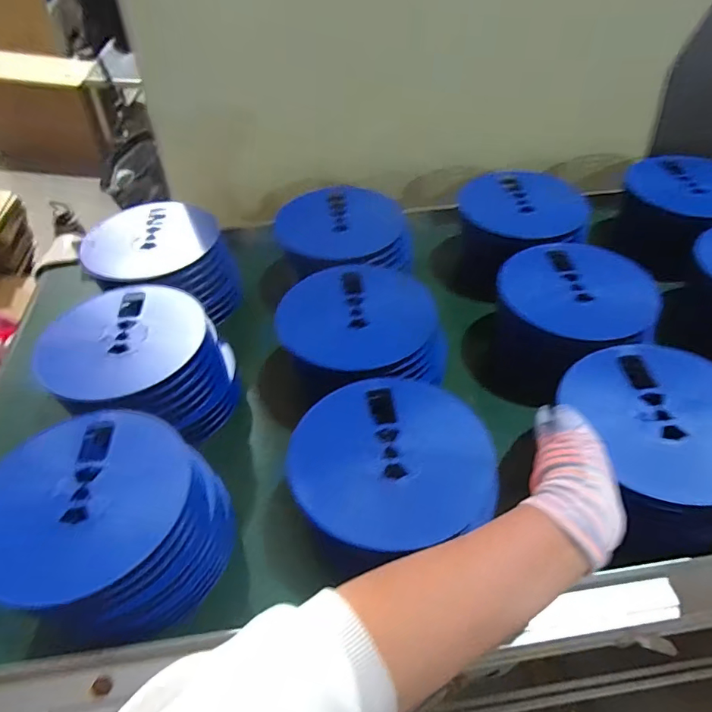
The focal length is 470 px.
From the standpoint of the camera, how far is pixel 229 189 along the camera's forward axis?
2.834 feet

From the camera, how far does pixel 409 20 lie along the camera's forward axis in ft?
3.162

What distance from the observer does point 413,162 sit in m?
1.076

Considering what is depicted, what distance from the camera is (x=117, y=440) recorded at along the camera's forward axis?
1.418 feet

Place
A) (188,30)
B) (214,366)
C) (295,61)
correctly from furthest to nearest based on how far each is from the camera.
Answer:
(295,61), (188,30), (214,366)

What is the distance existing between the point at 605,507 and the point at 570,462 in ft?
0.126

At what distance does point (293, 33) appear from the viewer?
874mm

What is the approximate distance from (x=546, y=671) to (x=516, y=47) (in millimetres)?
1355

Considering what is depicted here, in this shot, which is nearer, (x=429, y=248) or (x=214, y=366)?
(x=214, y=366)

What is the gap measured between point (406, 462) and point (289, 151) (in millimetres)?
724

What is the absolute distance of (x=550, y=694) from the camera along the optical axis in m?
1.012

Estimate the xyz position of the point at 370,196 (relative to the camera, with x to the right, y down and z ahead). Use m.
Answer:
(0.022, -0.229, 0.730)

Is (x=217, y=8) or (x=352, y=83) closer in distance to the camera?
(x=217, y=8)

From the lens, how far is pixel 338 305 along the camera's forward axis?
0.542 meters

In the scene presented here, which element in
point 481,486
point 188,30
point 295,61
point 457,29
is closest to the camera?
point 481,486

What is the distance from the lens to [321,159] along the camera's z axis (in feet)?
3.191

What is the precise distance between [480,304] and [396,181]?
48.4cm

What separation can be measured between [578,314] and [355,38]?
70.9 centimetres

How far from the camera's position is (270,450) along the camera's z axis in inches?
20.53

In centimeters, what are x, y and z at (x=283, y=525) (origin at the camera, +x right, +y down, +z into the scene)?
(-7.4, 17.4, 46.4)

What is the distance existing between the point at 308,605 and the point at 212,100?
79.1 centimetres

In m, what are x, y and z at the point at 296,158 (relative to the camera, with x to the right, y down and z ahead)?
(-0.111, -0.361, 0.940)

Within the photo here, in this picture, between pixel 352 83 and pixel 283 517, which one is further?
pixel 352 83
